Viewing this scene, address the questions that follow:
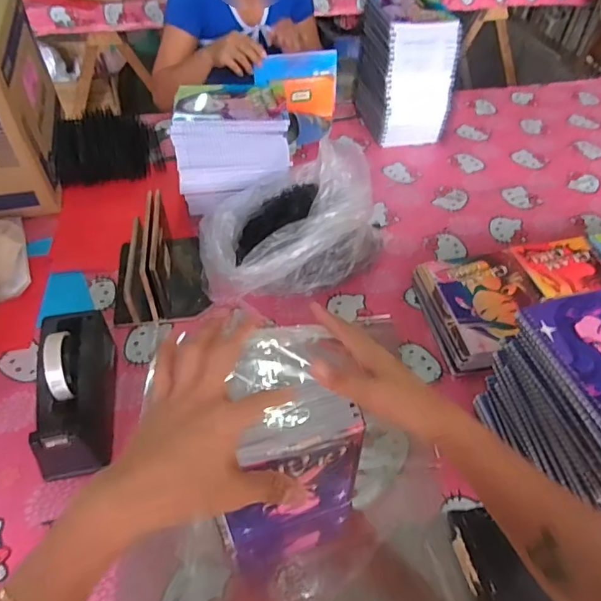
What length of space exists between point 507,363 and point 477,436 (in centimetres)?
22.7

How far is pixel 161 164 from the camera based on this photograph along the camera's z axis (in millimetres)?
1149

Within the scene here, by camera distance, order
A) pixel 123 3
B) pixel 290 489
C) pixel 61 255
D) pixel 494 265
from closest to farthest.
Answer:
pixel 290 489 → pixel 494 265 → pixel 61 255 → pixel 123 3

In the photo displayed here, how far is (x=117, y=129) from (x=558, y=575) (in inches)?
45.00

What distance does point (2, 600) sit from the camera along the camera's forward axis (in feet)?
0.945

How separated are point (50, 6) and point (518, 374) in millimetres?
2138

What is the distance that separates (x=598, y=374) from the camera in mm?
461

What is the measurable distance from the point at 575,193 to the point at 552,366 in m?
0.766

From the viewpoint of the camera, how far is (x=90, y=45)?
2154 millimetres

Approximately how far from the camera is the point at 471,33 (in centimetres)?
248.5

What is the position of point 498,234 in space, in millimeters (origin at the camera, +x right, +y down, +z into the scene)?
(399, -132, 975)

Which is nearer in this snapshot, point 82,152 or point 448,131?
point 82,152

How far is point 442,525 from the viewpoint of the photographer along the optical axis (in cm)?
58.9

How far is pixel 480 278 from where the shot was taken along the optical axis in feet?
2.662

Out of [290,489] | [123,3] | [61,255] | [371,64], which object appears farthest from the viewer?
[123,3]

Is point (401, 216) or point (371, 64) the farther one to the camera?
point (371, 64)

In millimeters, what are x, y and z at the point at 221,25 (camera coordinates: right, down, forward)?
(-205, -716, 1310)

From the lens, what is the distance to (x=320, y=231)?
2.566ft

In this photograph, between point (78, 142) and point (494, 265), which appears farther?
point (78, 142)

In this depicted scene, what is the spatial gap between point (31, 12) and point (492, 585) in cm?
235.7

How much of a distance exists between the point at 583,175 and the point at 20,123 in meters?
1.171

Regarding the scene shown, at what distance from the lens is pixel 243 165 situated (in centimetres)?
92.2

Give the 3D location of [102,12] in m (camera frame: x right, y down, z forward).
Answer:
(-0.769, -1.126, 1.985)
